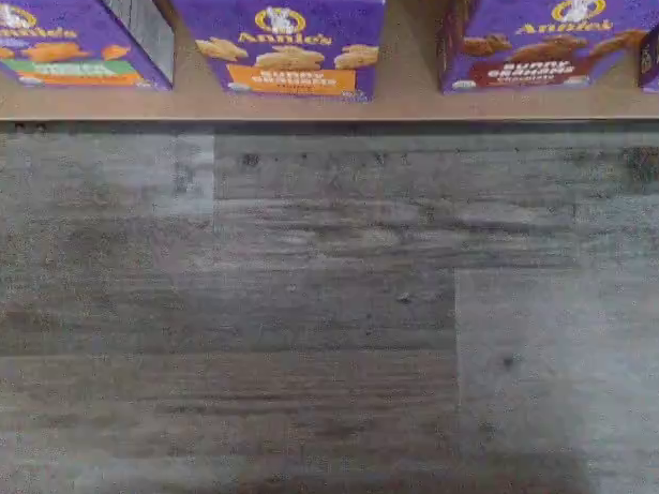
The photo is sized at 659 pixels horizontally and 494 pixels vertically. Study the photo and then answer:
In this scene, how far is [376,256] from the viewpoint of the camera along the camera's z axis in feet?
2.179

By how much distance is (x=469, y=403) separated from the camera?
0.647m

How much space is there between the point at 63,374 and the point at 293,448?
244 millimetres

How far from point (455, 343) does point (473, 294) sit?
0.053 metres

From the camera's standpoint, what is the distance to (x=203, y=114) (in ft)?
2.009

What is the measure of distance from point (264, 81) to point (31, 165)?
0.933 feet

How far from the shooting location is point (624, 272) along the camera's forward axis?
656 millimetres

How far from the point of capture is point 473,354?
25.66 inches

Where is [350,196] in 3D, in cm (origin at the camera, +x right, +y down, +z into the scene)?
(2.2, -5.2, 67.1)

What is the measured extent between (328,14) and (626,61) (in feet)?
1.081

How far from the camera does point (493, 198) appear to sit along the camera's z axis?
667 millimetres

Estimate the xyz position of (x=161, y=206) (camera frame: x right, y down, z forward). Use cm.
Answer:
(-17.4, -4.2, 67.5)

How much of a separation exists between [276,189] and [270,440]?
25.7 centimetres

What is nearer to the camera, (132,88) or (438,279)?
(132,88)

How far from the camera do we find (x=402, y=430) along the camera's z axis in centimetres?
64.6

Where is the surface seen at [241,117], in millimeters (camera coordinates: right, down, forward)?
(-83, -122, 613)

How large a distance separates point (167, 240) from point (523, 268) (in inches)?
14.45

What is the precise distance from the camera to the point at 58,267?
671 mm

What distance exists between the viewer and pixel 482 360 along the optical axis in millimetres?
651

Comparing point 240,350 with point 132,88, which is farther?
point 240,350

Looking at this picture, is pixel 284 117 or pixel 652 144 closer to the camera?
pixel 284 117
